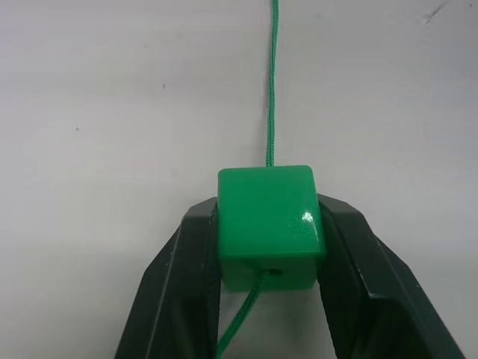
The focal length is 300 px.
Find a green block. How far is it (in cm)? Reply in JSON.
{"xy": [271, 231], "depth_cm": 7.5}
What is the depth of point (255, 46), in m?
0.154
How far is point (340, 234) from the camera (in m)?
0.068
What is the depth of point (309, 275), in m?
0.084
